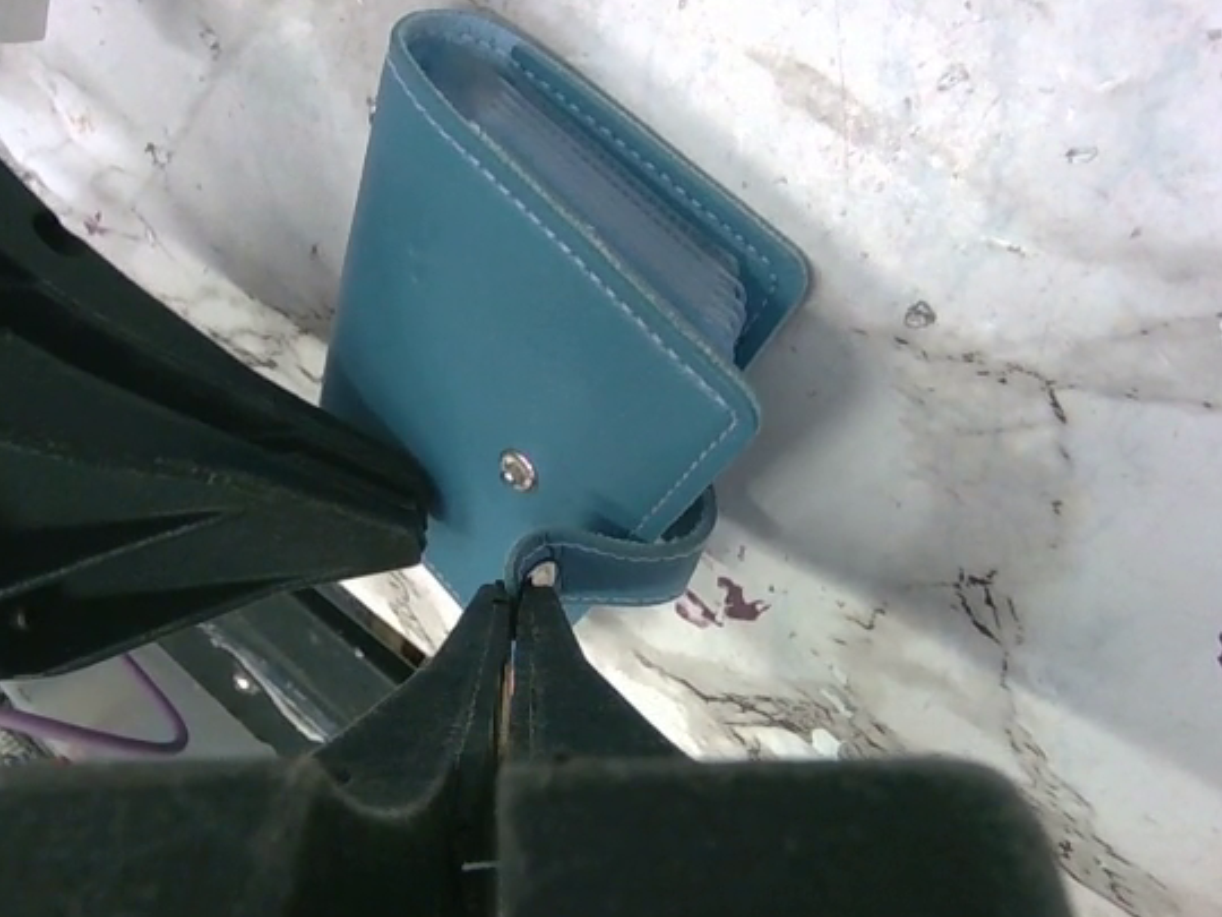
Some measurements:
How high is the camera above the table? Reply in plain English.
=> The lens's height over the table is 117 mm.
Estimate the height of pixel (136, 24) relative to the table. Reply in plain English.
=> Pixel (136, 24) is 0 mm above the table.
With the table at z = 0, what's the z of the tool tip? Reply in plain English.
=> To bring its tips level with the table, the hand must descend 36 mm.
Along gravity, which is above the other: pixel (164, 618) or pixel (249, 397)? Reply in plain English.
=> The one that's higher is pixel (164, 618).
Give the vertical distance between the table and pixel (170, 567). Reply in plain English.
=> Pixel (170, 567) is 67 mm above the table.
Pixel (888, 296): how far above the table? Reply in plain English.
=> Relative to the table, the height of pixel (888, 296) is 0 mm.
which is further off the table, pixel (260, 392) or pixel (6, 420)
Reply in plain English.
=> Of pixel (260, 392) and pixel (6, 420), pixel (6, 420) is higher.
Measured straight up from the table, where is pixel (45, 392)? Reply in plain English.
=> Relative to the table, the height of pixel (45, 392) is 75 mm.
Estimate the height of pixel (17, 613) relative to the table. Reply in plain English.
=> Pixel (17, 613) is 88 mm above the table.
